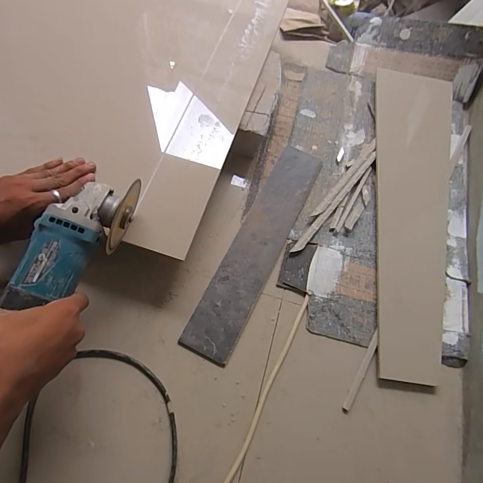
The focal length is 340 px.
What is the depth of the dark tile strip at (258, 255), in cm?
56.4
